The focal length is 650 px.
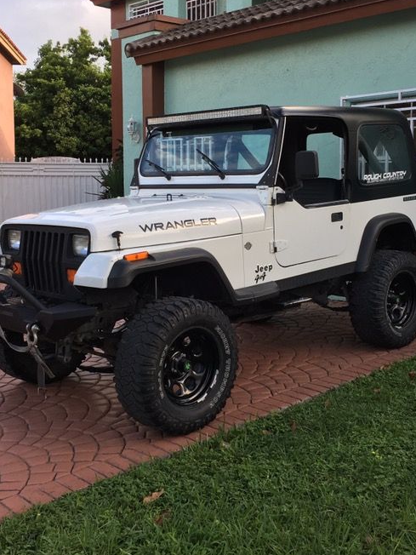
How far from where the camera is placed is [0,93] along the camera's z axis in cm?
2222

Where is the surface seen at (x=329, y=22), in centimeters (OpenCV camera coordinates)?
(145, -303, 768)

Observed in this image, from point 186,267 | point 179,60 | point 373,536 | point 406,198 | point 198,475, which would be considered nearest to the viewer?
point 373,536

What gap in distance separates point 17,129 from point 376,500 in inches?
1170

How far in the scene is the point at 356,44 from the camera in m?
7.69

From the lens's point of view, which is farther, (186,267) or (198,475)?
(186,267)

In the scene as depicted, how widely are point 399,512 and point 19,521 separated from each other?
69.6 inches

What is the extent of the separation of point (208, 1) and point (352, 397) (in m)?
12.1

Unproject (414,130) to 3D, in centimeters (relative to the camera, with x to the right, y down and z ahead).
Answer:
(240, -170, 749)

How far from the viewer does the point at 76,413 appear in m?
4.60

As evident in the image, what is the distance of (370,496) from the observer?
3.24 meters

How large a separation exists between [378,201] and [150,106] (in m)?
5.19

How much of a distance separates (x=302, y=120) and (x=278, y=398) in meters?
2.16

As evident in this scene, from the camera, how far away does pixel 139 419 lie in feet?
12.9

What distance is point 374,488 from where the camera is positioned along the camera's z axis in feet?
10.9

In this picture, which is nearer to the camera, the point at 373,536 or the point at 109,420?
the point at 373,536

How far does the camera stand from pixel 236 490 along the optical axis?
3321 millimetres

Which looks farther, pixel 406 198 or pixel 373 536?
pixel 406 198

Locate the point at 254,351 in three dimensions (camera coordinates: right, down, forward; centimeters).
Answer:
(43, 69, 604)

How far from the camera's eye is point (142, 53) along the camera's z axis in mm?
9891

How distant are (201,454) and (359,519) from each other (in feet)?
3.45

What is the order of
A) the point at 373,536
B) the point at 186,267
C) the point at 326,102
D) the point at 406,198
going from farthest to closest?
the point at 326,102, the point at 406,198, the point at 186,267, the point at 373,536

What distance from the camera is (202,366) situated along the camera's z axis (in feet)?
14.2
